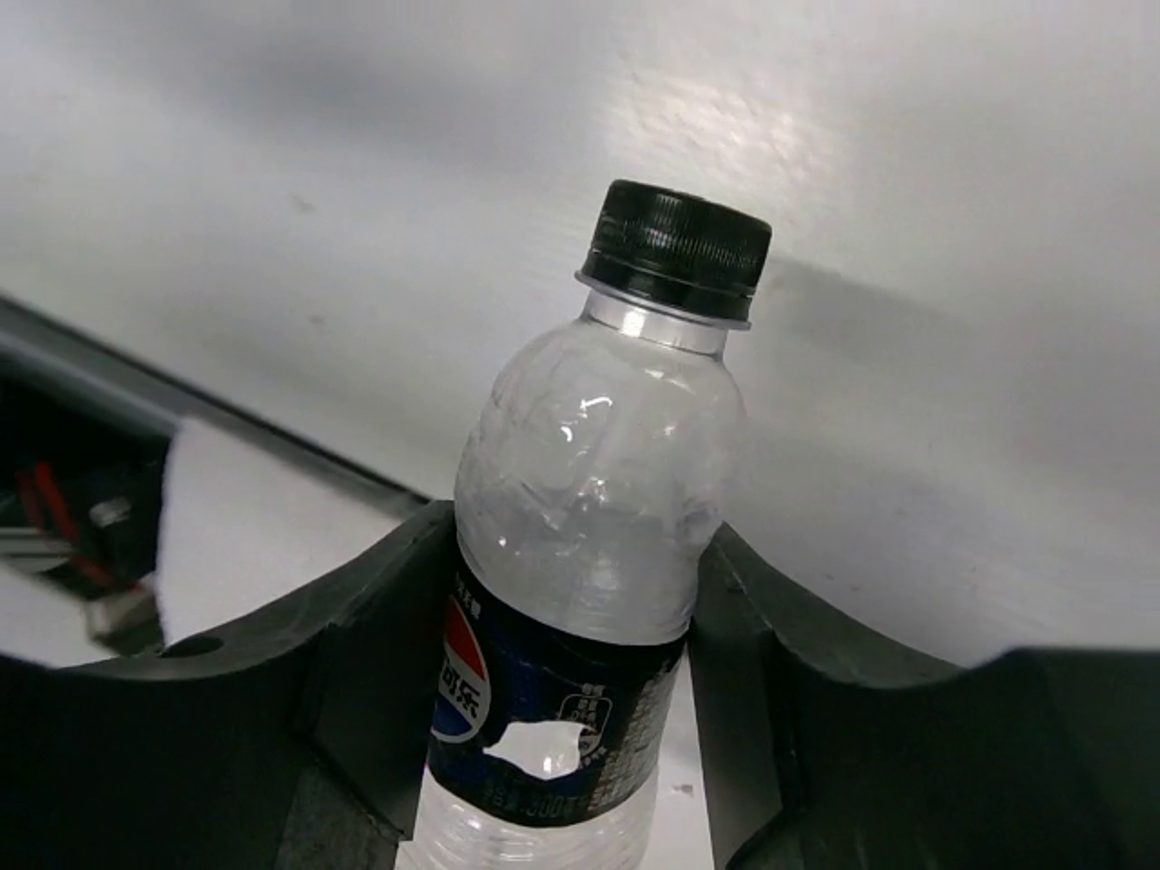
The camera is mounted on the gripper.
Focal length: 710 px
**Please determine how far apart the dark cap at (675,249) and the red-white-blue round logo at (464,689) are. Report lengths in mm. Answer in JSON.**
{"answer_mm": 79}

**In this picture, how far from the camera is the dark cap at (675,249)? Report lengths in mm. Answer in JSON.**
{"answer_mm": 105}

**Determine the length of the dark cap at (675,249). Report lengths in mm. Answer in JSON.**
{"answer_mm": 26}

**Tell me how wide the dark cap at (675,249) is. Report lengths in mm. Answer in JSON.**
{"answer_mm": 16}

